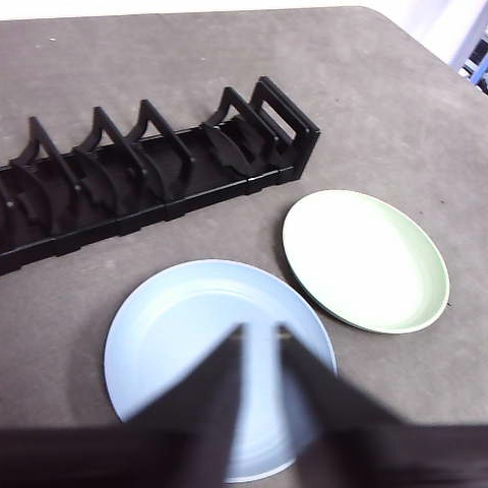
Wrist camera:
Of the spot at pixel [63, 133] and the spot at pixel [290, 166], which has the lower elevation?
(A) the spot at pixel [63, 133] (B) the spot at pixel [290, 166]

A

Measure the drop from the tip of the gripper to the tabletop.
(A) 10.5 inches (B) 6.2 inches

A

